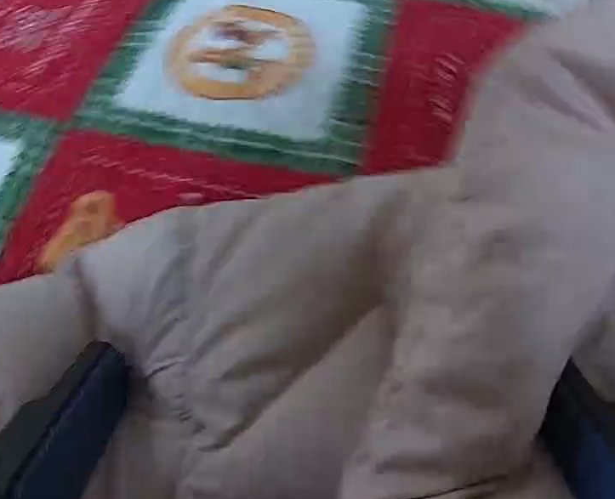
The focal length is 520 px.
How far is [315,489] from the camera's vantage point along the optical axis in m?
0.092

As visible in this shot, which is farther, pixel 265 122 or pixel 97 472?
pixel 265 122

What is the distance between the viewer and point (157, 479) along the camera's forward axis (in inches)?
3.89

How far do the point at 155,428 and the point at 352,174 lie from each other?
0.085 m

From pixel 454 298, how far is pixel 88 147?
0.398ft

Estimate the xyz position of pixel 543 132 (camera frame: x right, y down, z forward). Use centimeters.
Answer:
(4.7, -2.3, 9.5)

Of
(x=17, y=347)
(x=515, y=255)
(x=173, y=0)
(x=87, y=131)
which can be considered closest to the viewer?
(x=515, y=255)

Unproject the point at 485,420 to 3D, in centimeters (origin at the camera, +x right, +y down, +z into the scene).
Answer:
(3.0, 2.9, 8.2)

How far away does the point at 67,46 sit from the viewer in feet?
0.582

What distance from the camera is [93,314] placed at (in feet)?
0.364

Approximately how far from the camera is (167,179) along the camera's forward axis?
14.7 centimetres

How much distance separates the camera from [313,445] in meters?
0.093

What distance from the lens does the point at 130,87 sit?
0.541ft

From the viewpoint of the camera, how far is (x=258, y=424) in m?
0.098

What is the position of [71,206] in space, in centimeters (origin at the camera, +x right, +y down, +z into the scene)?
(-7.0, -1.2, 14.3)

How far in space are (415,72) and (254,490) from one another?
0.450 ft

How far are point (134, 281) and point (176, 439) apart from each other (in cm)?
3.5

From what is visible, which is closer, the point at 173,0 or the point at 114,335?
the point at 114,335

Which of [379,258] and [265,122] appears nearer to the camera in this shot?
[379,258]

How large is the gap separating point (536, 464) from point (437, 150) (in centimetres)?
9.5

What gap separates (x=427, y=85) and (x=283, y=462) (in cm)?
12.6

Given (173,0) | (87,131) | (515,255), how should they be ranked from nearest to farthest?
1. (515,255)
2. (87,131)
3. (173,0)

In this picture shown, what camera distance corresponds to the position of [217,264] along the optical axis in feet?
0.353
